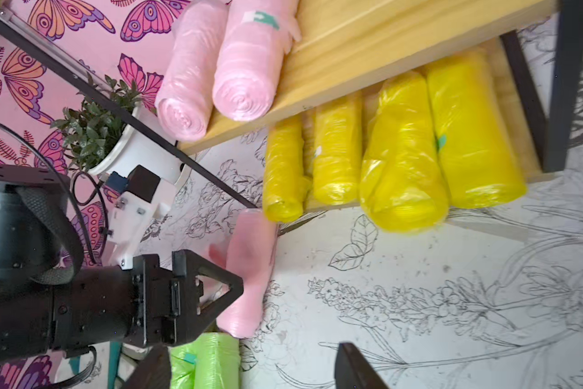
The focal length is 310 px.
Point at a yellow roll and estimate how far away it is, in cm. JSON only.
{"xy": [475, 152], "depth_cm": 25.0}
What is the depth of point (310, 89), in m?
0.220
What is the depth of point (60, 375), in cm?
54.9
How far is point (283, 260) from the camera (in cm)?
38.6
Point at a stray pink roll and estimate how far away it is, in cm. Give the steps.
Location: (263, 30)
Opposite edges: (226, 27), (292, 41)
Size in pixels = √((292 − 226)² + (41 − 27)²) = 67 px
Actual size ≈ 5.1 cm
Distance = focal length × actual size / size in pixels = 310 × 5.1 / 67 = 23.6 cm
